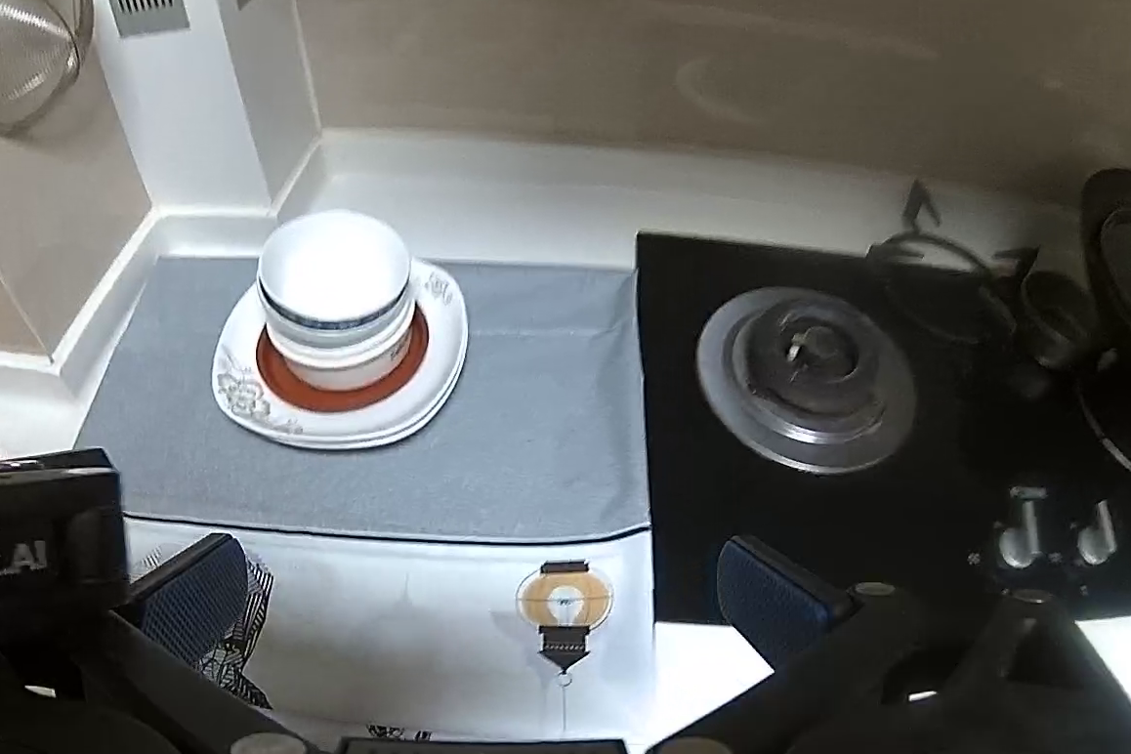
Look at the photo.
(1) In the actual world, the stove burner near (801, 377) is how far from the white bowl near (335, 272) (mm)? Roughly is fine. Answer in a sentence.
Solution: My estimate is 379 mm.
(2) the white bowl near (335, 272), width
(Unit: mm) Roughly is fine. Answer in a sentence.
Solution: I'd estimate 119 mm.
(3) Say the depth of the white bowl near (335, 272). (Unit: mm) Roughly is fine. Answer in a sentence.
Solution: It's about 560 mm away.
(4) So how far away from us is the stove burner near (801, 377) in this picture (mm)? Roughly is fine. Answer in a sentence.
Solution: That's 553 mm.
